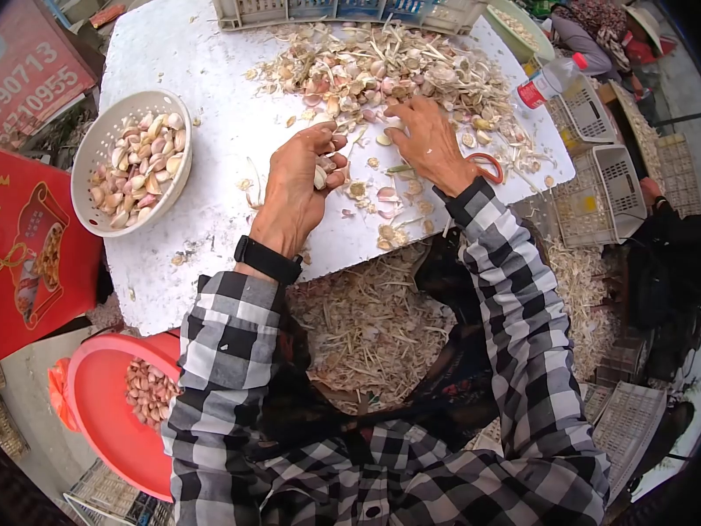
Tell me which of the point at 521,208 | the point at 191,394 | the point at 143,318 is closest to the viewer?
the point at 191,394

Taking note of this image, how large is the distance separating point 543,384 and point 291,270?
0.854 feet

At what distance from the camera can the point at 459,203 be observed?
0.27m

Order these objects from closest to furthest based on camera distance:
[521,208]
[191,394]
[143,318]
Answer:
1. [191,394]
2. [143,318]
3. [521,208]

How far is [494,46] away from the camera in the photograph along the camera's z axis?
0.44m

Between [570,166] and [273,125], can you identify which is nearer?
[273,125]

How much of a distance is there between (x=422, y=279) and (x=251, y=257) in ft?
1.63

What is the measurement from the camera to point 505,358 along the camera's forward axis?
0.26 metres

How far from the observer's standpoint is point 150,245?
0.30 metres

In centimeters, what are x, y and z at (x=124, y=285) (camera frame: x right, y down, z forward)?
(-32.5, 3.6, 28.8)

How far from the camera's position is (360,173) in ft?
1.20

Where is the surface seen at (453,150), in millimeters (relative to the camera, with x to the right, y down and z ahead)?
(123, -131, 282)

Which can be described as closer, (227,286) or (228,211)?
(227,286)

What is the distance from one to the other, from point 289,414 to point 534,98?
2.282 feet

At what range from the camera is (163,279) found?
30.5cm

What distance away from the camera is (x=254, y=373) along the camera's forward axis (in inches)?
7.82

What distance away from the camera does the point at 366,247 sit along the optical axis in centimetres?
36.7

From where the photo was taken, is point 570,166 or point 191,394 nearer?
point 191,394

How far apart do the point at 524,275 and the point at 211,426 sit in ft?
1.08

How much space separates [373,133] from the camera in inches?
14.48

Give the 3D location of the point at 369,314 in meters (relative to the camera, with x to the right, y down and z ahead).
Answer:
(0.048, 0.129, 0.667)

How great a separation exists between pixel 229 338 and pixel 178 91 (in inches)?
15.81

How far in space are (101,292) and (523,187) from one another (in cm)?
86.6
